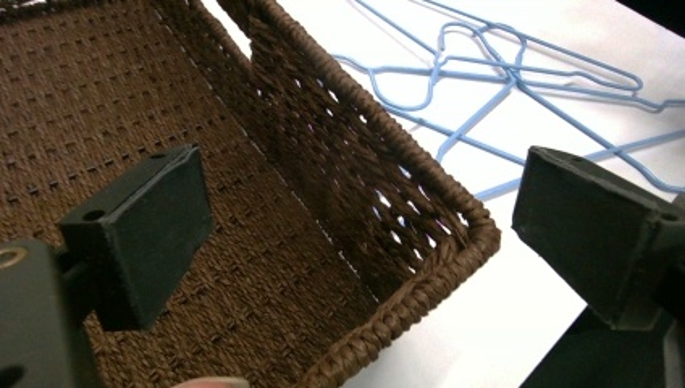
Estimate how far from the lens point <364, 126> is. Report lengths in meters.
About 0.129 m.

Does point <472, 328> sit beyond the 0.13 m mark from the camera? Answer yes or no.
Yes.

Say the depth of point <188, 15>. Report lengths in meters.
About 0.251 m.

